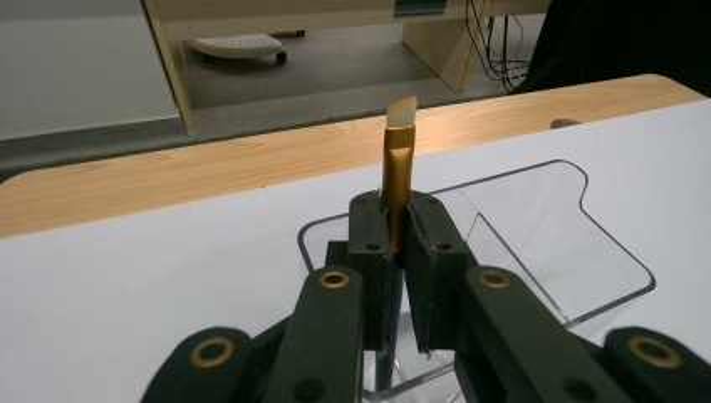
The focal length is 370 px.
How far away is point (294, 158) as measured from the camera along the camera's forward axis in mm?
341

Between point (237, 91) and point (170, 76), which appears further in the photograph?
point (237, 91)

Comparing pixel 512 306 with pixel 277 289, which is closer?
pixel 512 306

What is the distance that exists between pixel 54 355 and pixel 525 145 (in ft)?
1.25

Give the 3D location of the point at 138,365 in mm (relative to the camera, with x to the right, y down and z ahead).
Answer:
(-113, 85, 188)

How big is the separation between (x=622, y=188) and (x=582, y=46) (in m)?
1.20

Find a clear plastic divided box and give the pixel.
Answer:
[537,227]

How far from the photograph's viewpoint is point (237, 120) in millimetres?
1369

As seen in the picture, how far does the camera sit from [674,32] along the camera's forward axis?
1.09 metres

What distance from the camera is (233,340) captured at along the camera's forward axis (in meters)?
0.06

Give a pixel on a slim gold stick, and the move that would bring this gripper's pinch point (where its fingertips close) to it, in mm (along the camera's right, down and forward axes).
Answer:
(398,172), offset (2, -16, -14)

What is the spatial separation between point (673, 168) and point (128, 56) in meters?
1.25

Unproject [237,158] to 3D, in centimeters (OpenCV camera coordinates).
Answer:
(-10.9, -4.0, 33.5)

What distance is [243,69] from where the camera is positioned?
1635 millimetres

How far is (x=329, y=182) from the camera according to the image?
293 mm

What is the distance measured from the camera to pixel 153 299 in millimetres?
214

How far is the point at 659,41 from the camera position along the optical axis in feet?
3.71

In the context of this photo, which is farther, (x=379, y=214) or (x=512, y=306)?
(x=379, y=214)
